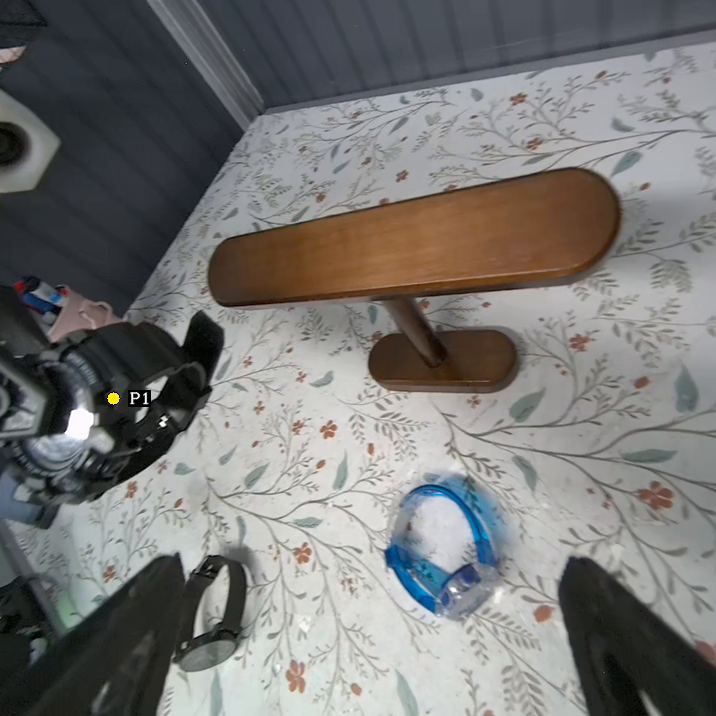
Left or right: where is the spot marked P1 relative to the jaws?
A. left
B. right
A
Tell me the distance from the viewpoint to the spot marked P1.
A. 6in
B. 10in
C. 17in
A
